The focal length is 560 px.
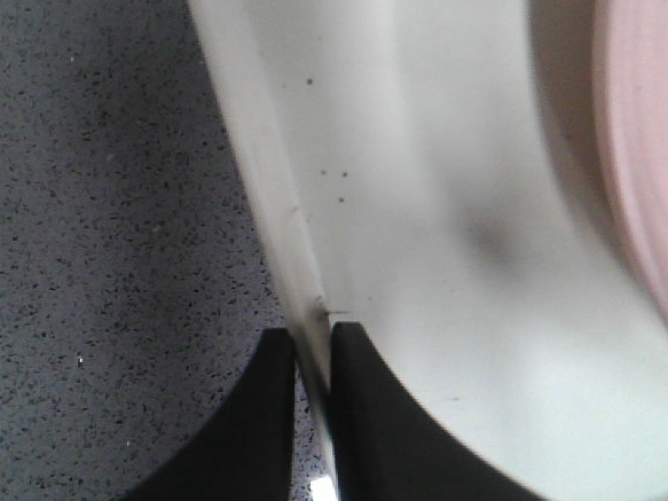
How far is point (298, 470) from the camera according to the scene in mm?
260

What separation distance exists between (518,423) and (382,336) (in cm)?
4.1

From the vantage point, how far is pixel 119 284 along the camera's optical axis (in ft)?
0.859

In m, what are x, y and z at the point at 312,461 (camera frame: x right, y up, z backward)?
(-0.010, -0.094, -0.260)

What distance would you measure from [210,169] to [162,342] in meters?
0.084

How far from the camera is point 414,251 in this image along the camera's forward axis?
15.1 cm

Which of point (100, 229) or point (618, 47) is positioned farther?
point (100, 229)

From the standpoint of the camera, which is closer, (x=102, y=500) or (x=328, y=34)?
(x=328, y=34)

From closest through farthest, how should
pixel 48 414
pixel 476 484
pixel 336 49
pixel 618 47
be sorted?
pixel 476 484
pixel 618 47
pixel 336 49
pixel 48 414

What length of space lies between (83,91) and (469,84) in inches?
7.66

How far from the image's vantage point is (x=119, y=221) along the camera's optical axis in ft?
0.858

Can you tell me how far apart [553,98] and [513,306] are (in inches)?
2.19

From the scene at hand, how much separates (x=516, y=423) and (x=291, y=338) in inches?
2.87

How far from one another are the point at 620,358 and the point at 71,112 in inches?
9.58

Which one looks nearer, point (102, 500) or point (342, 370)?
point (342, 370)

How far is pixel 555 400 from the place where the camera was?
0.153m

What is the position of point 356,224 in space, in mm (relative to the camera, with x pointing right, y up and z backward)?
(6, 7, -149)

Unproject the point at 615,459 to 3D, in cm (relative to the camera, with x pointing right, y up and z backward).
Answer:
(7.2, -5.3, -15.3)

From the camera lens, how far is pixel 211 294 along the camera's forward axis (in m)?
0.265

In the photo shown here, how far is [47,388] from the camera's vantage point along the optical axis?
256 millimetres

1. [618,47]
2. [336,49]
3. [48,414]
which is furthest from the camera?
[48,414]

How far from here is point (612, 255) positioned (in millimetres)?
156

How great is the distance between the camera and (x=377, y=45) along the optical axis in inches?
5.44
